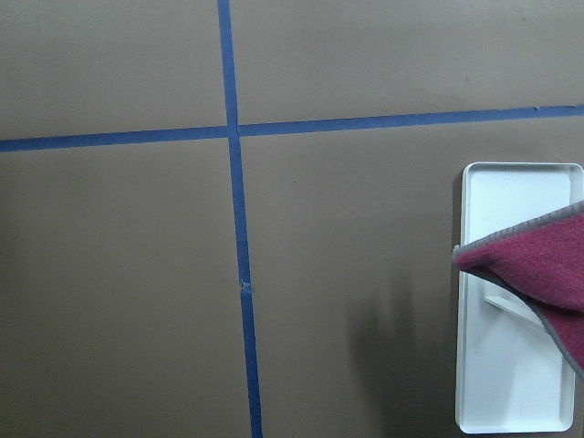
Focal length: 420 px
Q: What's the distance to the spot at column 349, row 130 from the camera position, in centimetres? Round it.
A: 37 cm
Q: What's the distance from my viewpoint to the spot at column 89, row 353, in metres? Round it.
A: 0.37 m
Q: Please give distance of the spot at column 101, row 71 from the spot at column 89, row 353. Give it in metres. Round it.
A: 0.24 m
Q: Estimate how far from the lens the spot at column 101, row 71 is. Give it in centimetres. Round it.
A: 35 cm
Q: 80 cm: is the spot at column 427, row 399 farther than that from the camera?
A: no
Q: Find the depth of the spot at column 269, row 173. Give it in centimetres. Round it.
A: 36 cm
